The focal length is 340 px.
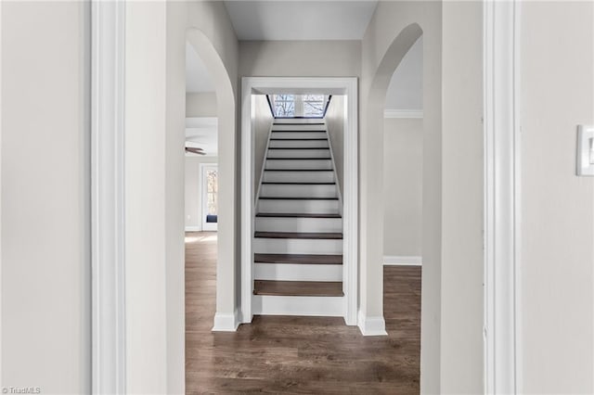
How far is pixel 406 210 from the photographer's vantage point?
16.1 feet

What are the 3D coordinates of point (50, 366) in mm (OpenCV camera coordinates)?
(-570, 392, 776)

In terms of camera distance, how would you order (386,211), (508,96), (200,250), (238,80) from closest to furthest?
(508,96), (238,80), (386,211), (200,250)

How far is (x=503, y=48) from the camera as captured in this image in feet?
2.42

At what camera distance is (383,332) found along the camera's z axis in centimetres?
259

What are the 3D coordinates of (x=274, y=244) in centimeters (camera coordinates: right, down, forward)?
(-23, 48, 342)

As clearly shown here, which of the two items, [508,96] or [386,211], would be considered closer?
[508,96]

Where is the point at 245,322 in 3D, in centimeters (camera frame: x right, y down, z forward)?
(-42, 103, 276)

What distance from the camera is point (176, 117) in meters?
1.25

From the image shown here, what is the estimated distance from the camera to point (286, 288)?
2969mm

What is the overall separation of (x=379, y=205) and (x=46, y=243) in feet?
7.30

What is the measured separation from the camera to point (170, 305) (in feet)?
3.86

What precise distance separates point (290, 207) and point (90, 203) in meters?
3.22

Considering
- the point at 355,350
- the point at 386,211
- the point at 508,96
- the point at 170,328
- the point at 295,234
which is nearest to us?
the point at 508,96

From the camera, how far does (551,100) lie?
29.3 inches

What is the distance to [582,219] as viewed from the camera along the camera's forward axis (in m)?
0.75

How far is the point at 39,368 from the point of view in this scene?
0.76 m

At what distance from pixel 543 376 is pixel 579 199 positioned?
0.40m

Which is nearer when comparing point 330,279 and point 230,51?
point 230,51

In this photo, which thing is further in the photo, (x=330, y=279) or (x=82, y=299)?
(x=330, y=279)

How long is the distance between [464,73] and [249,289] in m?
2.36

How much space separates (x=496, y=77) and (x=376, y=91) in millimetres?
1856

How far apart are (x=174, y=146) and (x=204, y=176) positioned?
921cm
